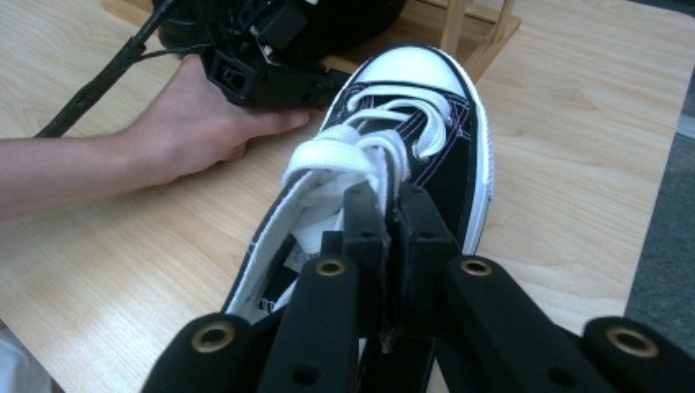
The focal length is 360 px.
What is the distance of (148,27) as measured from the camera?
0.23 m

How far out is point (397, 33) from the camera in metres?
0.39

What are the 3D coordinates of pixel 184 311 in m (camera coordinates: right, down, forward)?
(-0.114, 0.082, 0.249)

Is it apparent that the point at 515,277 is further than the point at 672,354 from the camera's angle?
Yes

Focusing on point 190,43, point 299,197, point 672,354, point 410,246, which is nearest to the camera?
point 672,354

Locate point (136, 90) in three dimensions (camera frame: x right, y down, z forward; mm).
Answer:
(-222, -111, 374)

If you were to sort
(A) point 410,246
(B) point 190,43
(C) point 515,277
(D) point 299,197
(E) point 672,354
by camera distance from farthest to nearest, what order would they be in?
(B) point 190,43, (C) point 515,277, (D) point 299,197, (A) point 410,246, (E) point 672,354

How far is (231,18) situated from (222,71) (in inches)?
1.45

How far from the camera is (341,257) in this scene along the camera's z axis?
0.248 ft

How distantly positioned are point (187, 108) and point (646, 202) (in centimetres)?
35.0

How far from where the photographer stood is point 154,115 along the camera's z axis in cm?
25.1

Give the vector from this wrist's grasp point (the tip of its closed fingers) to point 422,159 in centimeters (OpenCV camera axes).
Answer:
(2.3, -2.2, 3.8)

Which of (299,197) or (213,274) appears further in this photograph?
(213,274)

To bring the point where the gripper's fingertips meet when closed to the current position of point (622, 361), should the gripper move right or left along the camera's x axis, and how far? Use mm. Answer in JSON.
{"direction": "right", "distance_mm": 31}

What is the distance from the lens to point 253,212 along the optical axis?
0.942 ft

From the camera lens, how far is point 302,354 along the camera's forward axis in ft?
0.17

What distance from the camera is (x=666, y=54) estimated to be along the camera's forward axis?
35.3 cm

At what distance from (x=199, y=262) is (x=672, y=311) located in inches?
42.69

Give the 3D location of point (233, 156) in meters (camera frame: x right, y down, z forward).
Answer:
(-0.098, -0.034, 0.307)

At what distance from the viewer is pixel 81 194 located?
0.780 feet

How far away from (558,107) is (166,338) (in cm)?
37.3

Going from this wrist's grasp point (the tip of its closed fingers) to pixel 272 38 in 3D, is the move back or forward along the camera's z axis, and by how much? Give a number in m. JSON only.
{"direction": "forward", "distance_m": 0.121}

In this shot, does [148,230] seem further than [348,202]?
Yes

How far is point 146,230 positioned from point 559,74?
40.3 centimetres

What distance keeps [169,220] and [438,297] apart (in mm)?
268

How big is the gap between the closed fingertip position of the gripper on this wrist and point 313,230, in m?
0.03

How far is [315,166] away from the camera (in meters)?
0.12
